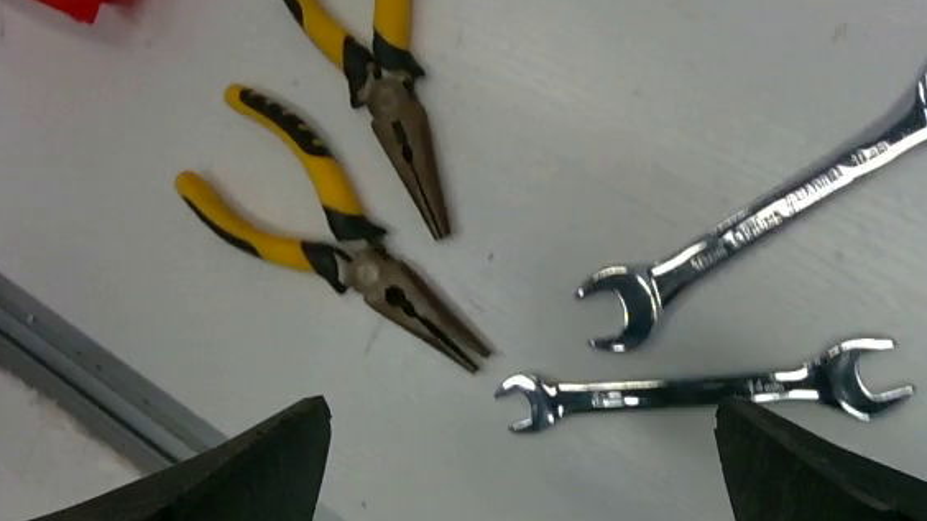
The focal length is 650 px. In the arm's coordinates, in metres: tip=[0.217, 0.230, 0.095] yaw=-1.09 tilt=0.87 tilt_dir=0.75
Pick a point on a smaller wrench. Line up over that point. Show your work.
Smaller wrench: pixel (827, 382)
Where the gripper would land: (603, 374)
Gap right in the picture ~ 0.080 m
Gap up in the picture ~ -0.001 m
Picture right, in the arm's axes = (cos(yaw), sin(yaw)) = (cos(-1.09), sin(-1.09)) = (0.462, -0.887)
Picture up, in the arm's axes = (-sin(yaw), cos(yaw)) = (0.887, 0.462)
Move = gap right * picture right + gap up * picture up = 0.080 * (0.462, -0.887) + (-0.001) * (0.887, 0.462) = (0.036, -0.071) m
Goal = tip + move = (0.217, 0.230) + (0.036, -0.071) = (0.253, 0.159) m
Length of the move = sqrt(0.036**2 + (-0.071)**2) = 0.080 m
Lined up before moving (within 0.02 m)? 0.080 >= 0.02, so no
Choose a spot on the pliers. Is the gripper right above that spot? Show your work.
Pliers: pixel (390, 286)
Where the gripper would land: (603, 374)
Gap right in the picture ~ -0.085 m
Gap up in the picture ~ 0.035 m
Picture right, in the arm's axes = (cos(yaw), sin(yaw)) = (cos(-1.09), sin(-1.09)) = (0.462, -0.887)
Picture up, in the arm's axes = (-sin(yaw), cos(yaw)) = (0.887, 0.462)
Move = gap right * picture right + gap up * picture up = -0.085 * (0.462, -0.887) + 0.035 * (0.887, 0.462) = (-0.008, 0.092) m
Goal = tip + move = (0.217, 0.230) + (-0.008, 0.092) = (0.209, 0.322) m
Length of the move = sqrt((-0.008)**2 + 0.092**2) = 0.092 m
Lined up (within 0.02 m)? 0.092 >= 0.02, so no
